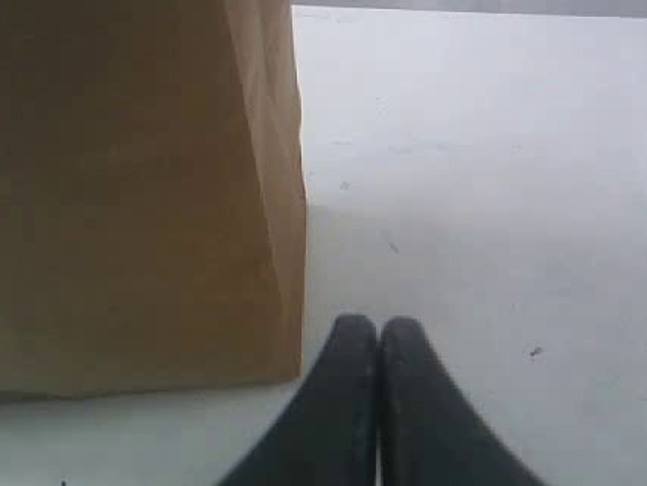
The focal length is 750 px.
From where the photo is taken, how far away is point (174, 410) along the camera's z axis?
0.350 meters

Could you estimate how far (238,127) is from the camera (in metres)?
0.252

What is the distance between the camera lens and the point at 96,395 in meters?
0.352

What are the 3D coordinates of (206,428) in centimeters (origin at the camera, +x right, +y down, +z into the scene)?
(-5.0, 8.0, 34.1)

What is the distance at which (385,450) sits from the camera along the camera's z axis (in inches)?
3.86

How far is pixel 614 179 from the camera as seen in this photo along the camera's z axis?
468 millimetres

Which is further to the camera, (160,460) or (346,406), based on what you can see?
(160,460)

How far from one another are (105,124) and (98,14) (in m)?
0.038

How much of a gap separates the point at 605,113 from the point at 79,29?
425 mm

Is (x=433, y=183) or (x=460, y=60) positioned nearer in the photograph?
(x=433, y=183)

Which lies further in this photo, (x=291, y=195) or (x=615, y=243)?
(x=615, y=243)

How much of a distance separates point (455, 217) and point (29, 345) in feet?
0.804

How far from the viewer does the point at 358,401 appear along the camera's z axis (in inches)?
3.62

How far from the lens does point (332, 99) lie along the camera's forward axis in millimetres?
580

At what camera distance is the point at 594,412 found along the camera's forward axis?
33.1cm

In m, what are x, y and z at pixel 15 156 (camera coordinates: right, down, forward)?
(-0.096, -0.028, 0.242)

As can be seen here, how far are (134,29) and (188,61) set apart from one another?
0.019 metres
